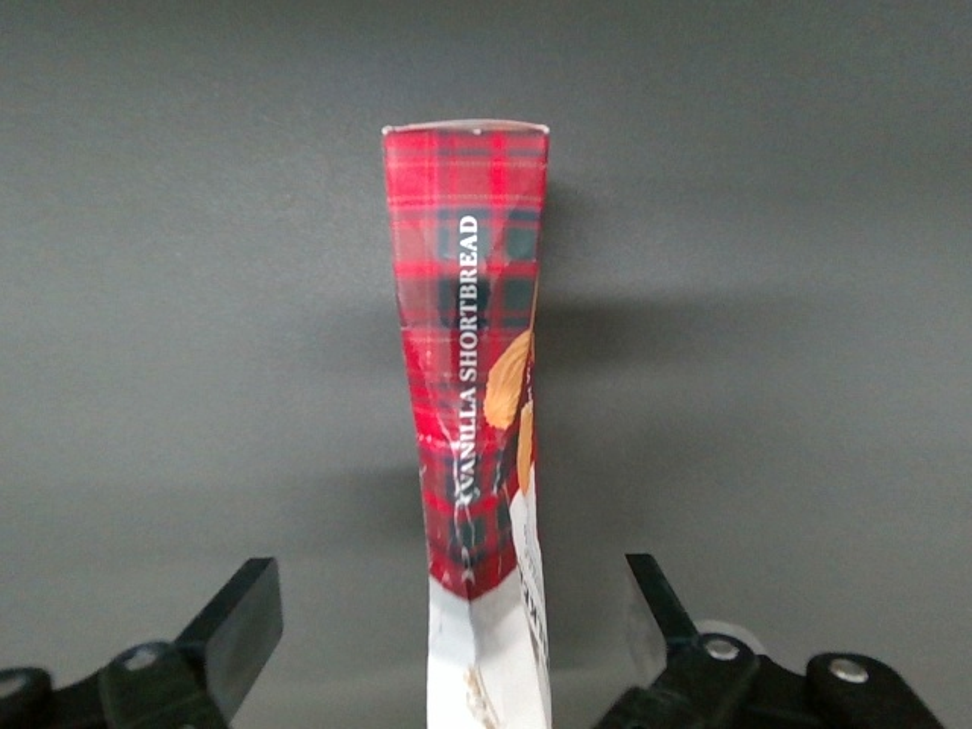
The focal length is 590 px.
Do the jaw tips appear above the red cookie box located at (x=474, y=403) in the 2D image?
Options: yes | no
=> no
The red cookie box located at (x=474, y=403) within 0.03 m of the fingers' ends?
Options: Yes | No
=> No
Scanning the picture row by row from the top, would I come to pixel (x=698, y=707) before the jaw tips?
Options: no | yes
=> no
